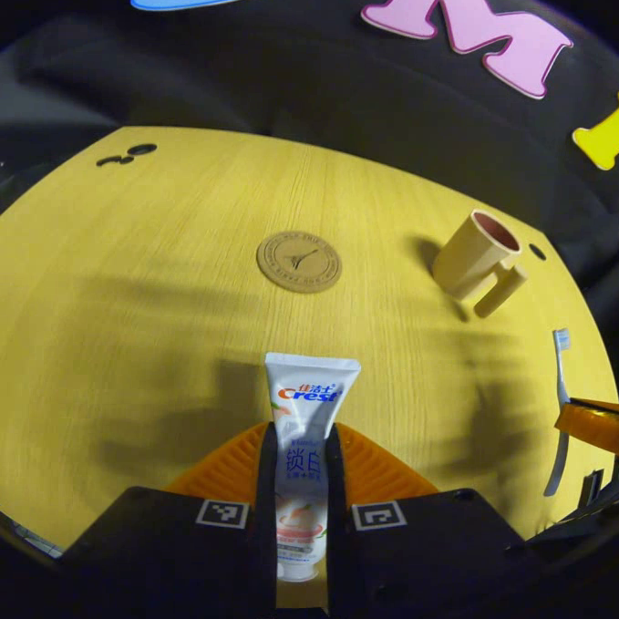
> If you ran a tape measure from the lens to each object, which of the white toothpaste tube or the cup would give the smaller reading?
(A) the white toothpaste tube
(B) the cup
(A) the white toothpaste tube
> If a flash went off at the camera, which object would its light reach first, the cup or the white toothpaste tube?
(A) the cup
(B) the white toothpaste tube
(B) the white toothpaste tube
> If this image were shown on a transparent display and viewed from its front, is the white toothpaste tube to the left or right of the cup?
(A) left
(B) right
(A) left
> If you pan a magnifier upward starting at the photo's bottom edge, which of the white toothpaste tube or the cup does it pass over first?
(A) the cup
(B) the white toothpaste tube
(B) the white toothpaste tube
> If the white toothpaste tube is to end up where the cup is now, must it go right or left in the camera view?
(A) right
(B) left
(A) right
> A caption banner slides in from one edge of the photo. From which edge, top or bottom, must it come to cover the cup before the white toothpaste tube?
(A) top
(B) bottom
(A) top
